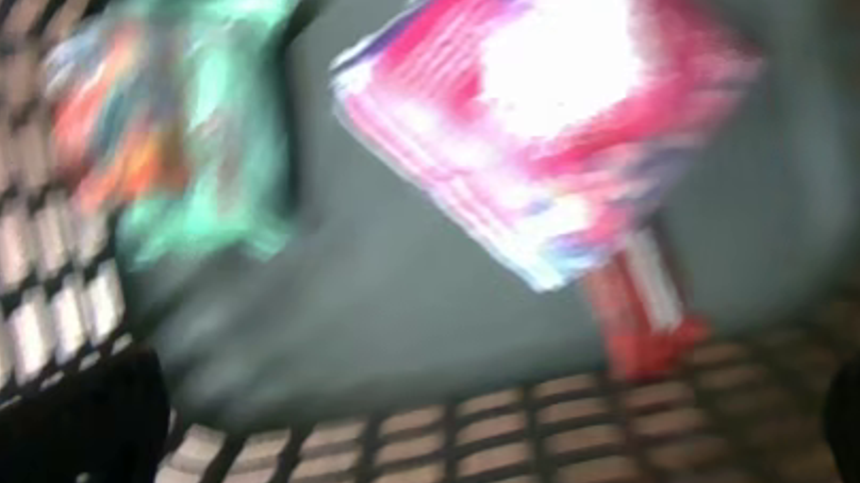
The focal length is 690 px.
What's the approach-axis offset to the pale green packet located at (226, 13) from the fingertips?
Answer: Approx. 22.7 centimeters.
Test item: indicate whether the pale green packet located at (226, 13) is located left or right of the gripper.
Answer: Left.
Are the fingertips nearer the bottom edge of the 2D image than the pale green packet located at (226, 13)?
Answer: Yes.
